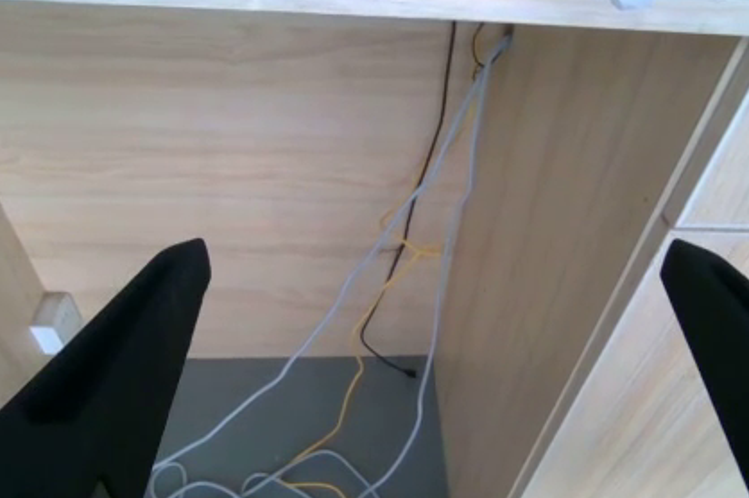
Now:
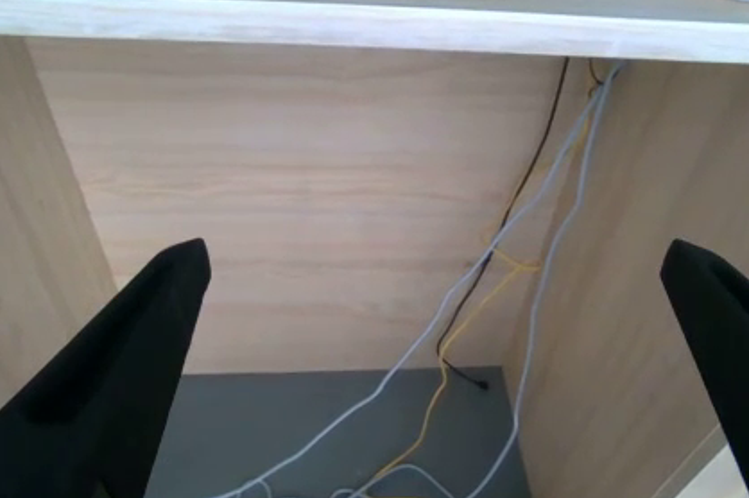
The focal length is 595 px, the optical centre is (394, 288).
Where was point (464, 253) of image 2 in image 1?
[377, 239]
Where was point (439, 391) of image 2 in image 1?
[357, 378]
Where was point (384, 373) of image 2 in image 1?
[311, 360]
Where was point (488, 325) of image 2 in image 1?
[412, 313]
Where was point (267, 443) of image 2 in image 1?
[187, 425]
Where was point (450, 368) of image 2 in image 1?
[376, 356]
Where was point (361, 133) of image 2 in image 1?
[255, 117]
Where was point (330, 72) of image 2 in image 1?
[215, 55]
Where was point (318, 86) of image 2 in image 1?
[205, 70]
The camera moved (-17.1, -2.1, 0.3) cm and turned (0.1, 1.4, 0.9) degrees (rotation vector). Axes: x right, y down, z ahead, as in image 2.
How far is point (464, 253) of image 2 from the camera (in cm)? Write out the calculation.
Match in image 1: (377, 239)
Lens distortion: small
Corrected for the turn = (377, 239) rotated by (-0.1, -1.4, -0.9) degrees = (362, 240)
Shift in x = 362 - 464 = -102 px
Pixels from centre = 362 - 394 = -32 px
Depth = (focal length × move right - pixels from centre × move ahead) / shift = (595 × (-17.1) - (-32) × 0.3) / (-102) = (-10174.5 - (-9.6)) / (-102) = -10164.9 / (-102) = 99.7 cm
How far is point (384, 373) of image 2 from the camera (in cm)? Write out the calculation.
Match in image 1: (311, 360)
Lens distortion: small
Corrected for the turn = (311, 360) rotated by (-0.1, -1.4, -0.9) degrees = (297, 363)
Shift in x = 297 - 384 = -87 px
Pixels from centre = 297 - 394 = -97 px
Depth = (focal length × move right - pixels from centre × move ahead) / shift = (595 × (-17.1) - (-97) × 0.3) / (-87) = (-10174.5 - (-29.1)) / (-87) = -10145.4 / (-87) = 116.6 cm
